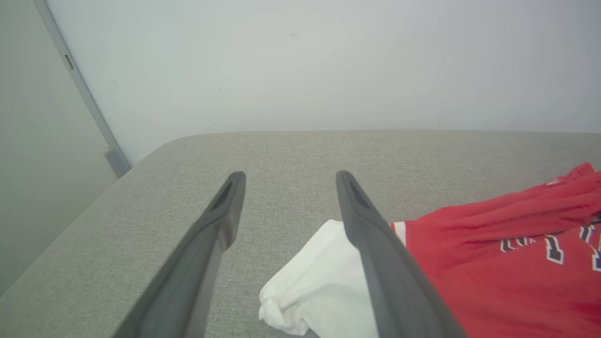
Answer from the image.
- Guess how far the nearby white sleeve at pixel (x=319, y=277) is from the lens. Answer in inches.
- 7.9 in.
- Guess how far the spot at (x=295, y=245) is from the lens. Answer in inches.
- 9.3 in.
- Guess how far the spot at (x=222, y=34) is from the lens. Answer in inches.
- 21.1 in.
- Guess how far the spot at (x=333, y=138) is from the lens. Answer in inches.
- 17.1 in.
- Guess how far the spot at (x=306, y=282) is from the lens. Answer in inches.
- 7.8 in.
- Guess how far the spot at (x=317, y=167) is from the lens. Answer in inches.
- 13.5 in.
